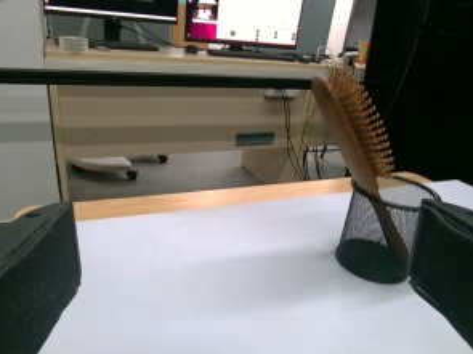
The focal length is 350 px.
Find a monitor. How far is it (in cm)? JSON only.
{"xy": [241, 24], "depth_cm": 176.1}
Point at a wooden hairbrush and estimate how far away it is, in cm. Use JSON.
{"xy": [342, 98], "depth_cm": 31.1}
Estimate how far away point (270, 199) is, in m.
0.588
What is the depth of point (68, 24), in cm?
182.1
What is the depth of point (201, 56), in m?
1.543
